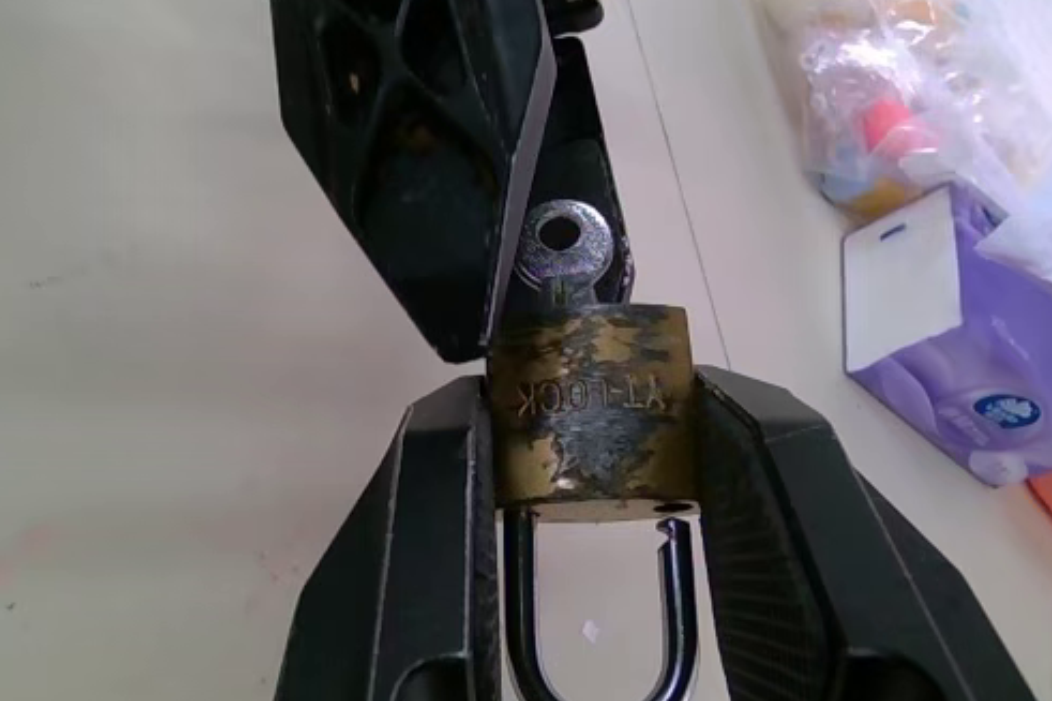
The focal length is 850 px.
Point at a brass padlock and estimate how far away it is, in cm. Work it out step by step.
Position in the image: (590, 382)
Opposite edges: (494, 415), (691, 409)
Size in the image = √((691 - 494)² + (415 - 409)²) = 197 px
True size ≈ 2.2 cm
Depth = focal length × true size / size in the image = 850 × 2.2 / 197 = 9.5 cm
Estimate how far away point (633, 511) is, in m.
0.099
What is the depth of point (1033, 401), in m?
0.342
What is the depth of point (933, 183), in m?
0.374
